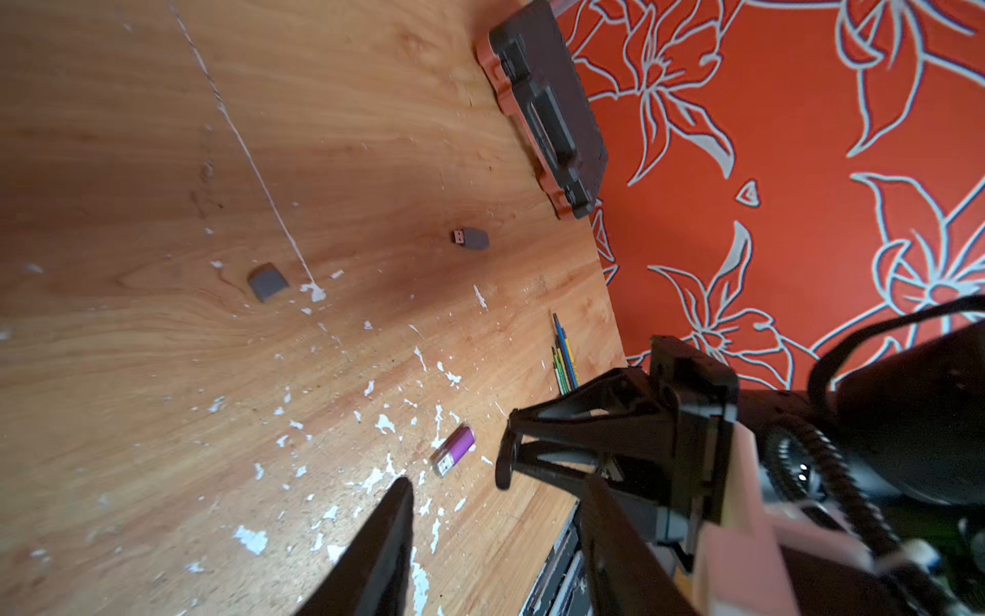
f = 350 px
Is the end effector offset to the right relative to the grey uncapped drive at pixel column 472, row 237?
yes

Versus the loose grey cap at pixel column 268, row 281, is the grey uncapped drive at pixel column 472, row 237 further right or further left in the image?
right

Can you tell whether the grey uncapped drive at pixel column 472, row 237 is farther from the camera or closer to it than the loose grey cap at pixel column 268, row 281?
farther

